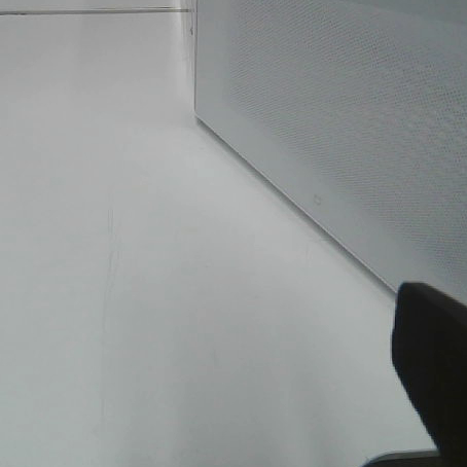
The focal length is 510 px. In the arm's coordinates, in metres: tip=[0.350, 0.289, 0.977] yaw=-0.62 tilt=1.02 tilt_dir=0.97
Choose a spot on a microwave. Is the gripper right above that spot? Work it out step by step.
Microwave: at (362, 114)
Going straight down, the gripper lands: below the picture
Offset right in the picture ≈ 0.117 m
Offset up in the picture ≈ 0.224 m
Picture right, in the arm's axes = (cos(yaw), sin(yaw)) = (cos(-0.62), sin(-0.62)) = (0.814, -0.581)
Picture up, in the arm's axes = (-sin(yaw), cos(yaw)) = (0.581, 0.814)
Move = offset right * picture right + offset up * picture up = 0.117 * (0.814, -0.581) + 0.224 * (0.581, 0.814) = (0.225, 0.114) m
New position = tip + move = (0.350, 0.289) + (0.225, 0.114) = (0.575, 0.403) m
Distance to move = sqrt(0.225^2 + 0.114^2) = 0.252 m
Lined up (within 0.02 m)? 0.252 >= 0.02, so no
